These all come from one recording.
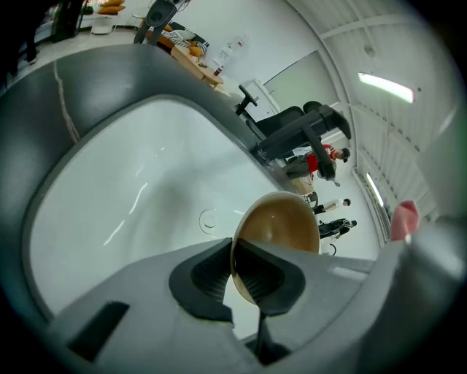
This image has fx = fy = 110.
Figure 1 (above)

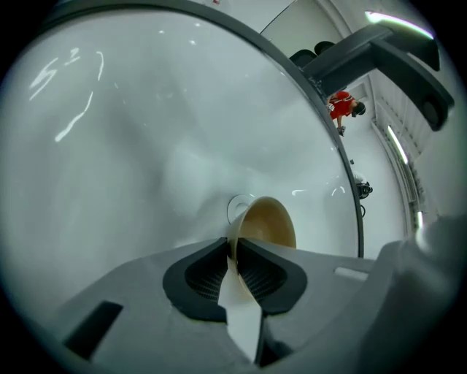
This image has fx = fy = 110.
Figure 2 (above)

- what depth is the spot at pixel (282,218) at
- approximately 5.5 inches
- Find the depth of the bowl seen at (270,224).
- approximately 5.6 inches
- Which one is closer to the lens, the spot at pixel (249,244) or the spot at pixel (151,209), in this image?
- the spot at pixel (249,244)
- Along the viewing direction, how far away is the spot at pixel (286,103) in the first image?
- approximately 96.3 inches
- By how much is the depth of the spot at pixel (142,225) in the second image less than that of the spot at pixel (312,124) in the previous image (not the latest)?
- 1.7 inches
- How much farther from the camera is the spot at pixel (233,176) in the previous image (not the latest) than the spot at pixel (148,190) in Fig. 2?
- 3.1 inches
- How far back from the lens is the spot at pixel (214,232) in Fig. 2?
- approximately 6.3 inches
